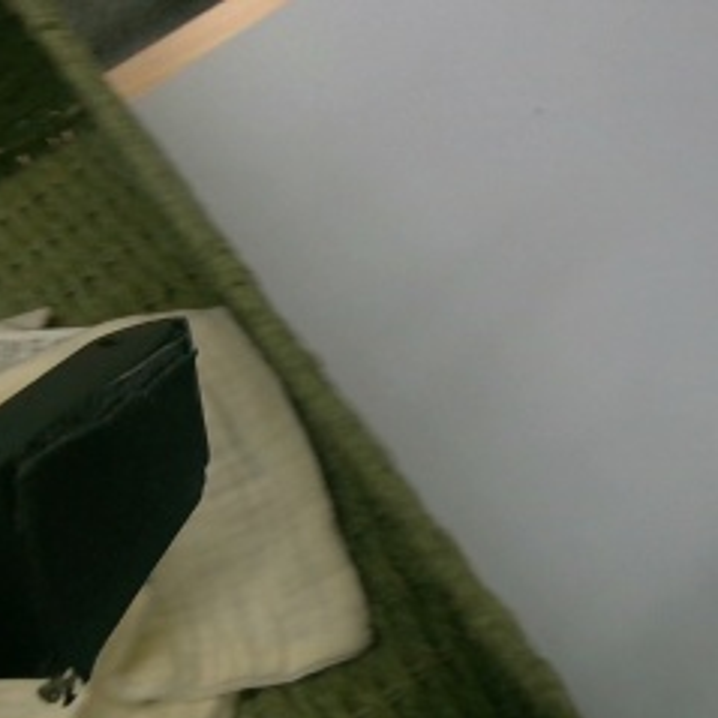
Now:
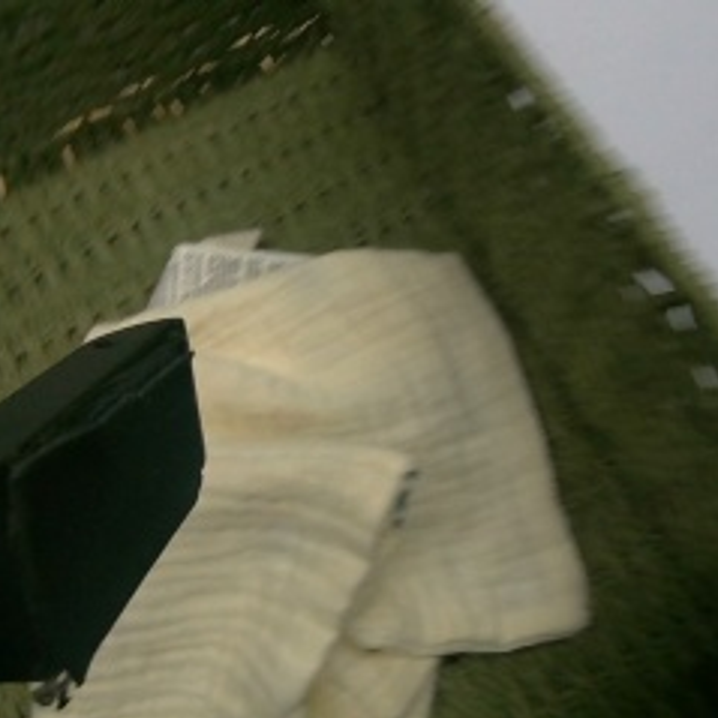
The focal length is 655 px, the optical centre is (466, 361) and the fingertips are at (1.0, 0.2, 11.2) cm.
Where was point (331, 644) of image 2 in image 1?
[86, 704]
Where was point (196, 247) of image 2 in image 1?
out of view
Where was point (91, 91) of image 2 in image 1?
out of view
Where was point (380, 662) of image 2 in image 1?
[155, 711]
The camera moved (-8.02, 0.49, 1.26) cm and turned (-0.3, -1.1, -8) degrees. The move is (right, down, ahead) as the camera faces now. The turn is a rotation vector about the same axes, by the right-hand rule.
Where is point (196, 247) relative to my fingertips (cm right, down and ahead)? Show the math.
Match in image 1: out of view, so can't triangulate
Depth ≈ 24.0 cm
Right of the camera = (x - centre x) × depth / focal length = (196 - 466) × 24.0 / 655 = -9.9 cm
Down from the camera = (y - centre y) × depth / focal length = (247 - 361) × 24.0 / 655 = -4.2 cm
From the fingertips = (right, down, depth) - fingertips = (-9.9, -4.2, 24.0) - (1.0, 0.2, 11.2) = (-10.9, -4.4, 12.8) cm
Between the fingers? no
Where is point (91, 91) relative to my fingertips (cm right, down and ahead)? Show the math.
Match in image 1: out of view, so can't triangulate
Depth ≈ 26.5 cm
Right of the camera = (x - centre x) × depth / focal length = (91 - 466) × 26.5 / 655 = -15.2 cm
Down from the camera = (y - centre y) × depth / focal length = (91 - 361) × 26.5 / 655 = -10.9 cm
From the fingertips = (right, down, depth) - fingertips = (-15.2, -10.9, 26.5) - (1.0, 0.2, 11.2) = (-16.2, -11.1, 15.3) cm
Between the fingers? no
